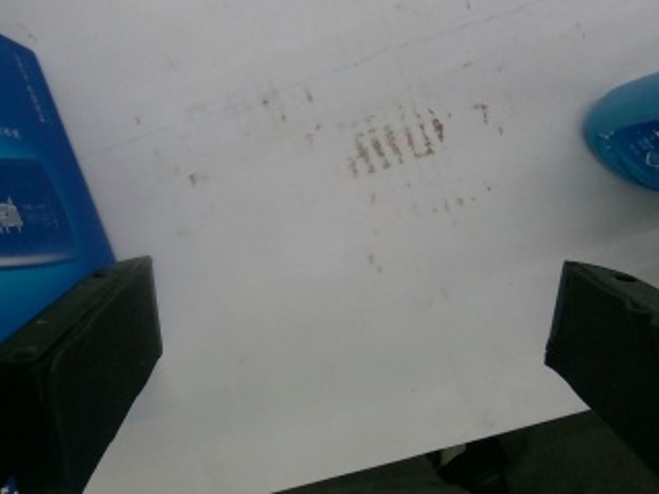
Q: What is the depth value of the surface at <522, 334> in mm? Answer in a sentence.
A: The camera sees the surface at <522, 334> at a depth of 344mm.
Q: Next, the distance between the surface at <417, 33> and the surface at <344, 112>. Report lengths in mm. Tell me briefly.
A: Straight-line distance, the surface at <417, 33> to the surface at <344, 112>: 73mm.
Q: What's the depth of the surface at <108, 73> in this frame in mm? Answer in a sentence.
A: The camera is separated from the surface at <108, 73> by 315mm.
Q: Where along the depth axis is the surface at <417, 33>, counting from the camera in mm? Answer in a sentence.
A: The z-distance from the camera to the surface at <417, 33> is 315mm.
